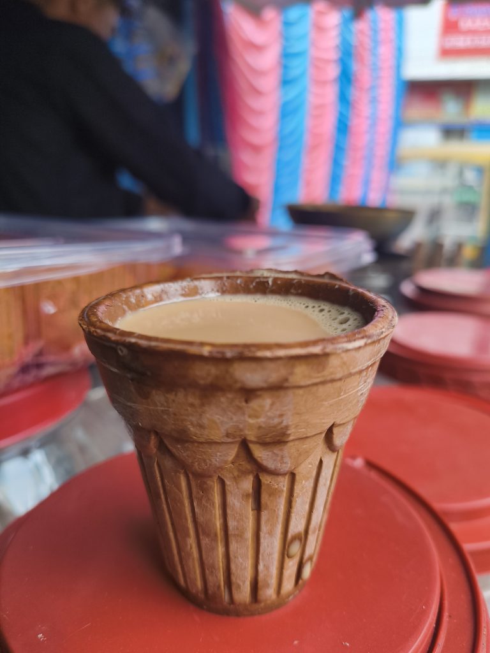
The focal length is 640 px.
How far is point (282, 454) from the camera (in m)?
0.165
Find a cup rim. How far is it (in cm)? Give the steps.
Position in the image: (240, 351)
Endpoints: (78, 322), (395, 322)
Size in pixels = 395 - 78 = 317 px
Real size ≈ 7.8 cm
Distance from the camera = focal length × real size / size in pixels = 640 × 7.8 / 317 = 15.7 cm
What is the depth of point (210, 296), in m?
0.192
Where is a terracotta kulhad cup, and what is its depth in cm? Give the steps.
Position in the image: (239, 433)
Endpoints: (237, 276), (242, 613)
Size in pixels = √((242 - 237)² + (613 - 276)²) = 337 px
Real size ≈ 8.8 cm
Distance from the camera = focal length × real size / size in pixels = 640 × 8.8 / 337 = 16.7 cm
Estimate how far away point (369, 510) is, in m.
0.197
